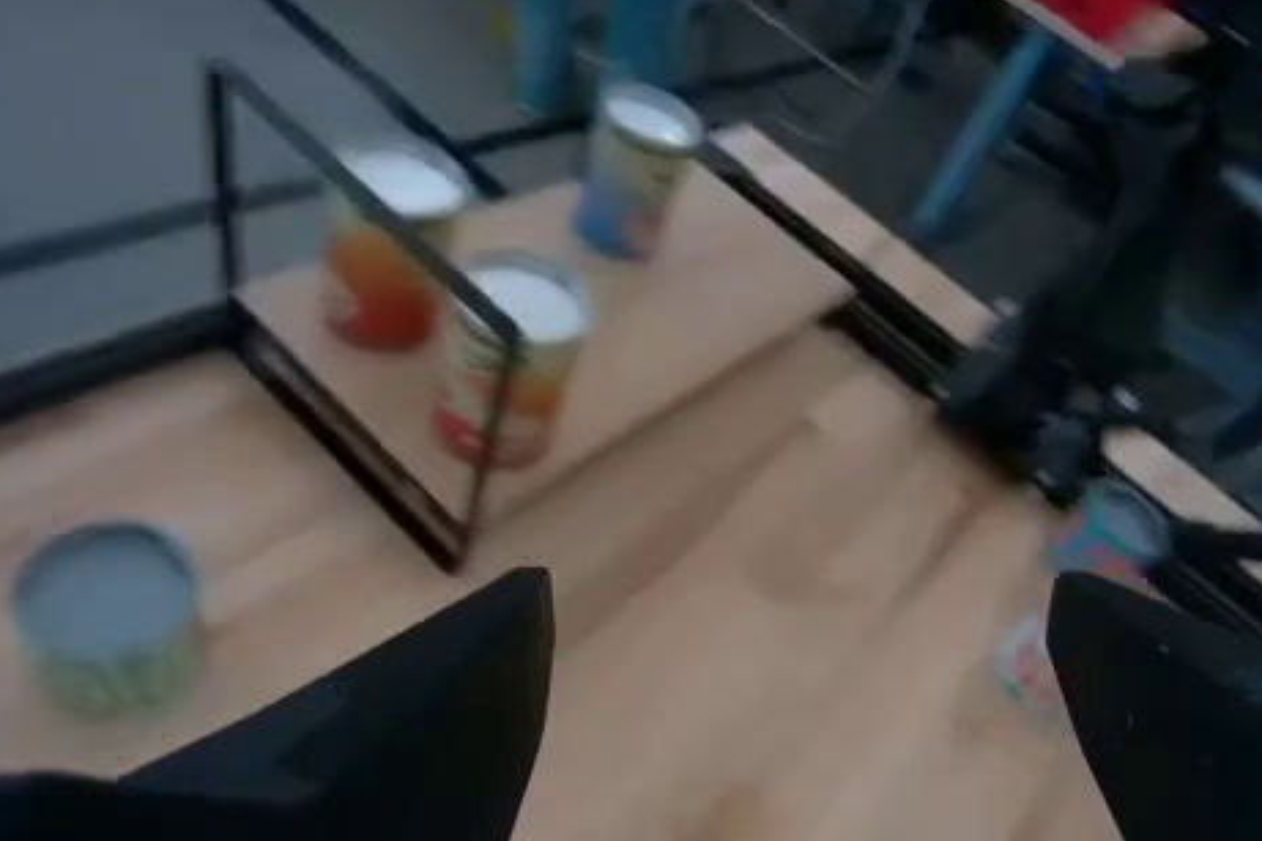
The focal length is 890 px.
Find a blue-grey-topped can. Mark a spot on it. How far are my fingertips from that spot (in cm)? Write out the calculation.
Where the fingertips would meet: at (819, 621), depth ≈ 11.0 cm
Blue-grey-topped can: at (108, 606), depth ≈ 35.9 cm
Ahead = object depth − fingertip depth = 35.9 − 11.0 = 24.9 cm
Right of the fingertips ≈ -26.7 cm
Down from the fingertips ≈ 3.9 cm
Straight-line distance = √(ahead² + right² + down²) = √(24.9² + (-26.7)² + 3.9²) = 36.7 cm
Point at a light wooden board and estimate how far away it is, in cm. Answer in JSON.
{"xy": [735, 289], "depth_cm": 67.3}
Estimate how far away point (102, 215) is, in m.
1.67
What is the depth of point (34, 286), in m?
1.51
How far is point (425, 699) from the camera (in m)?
0.07
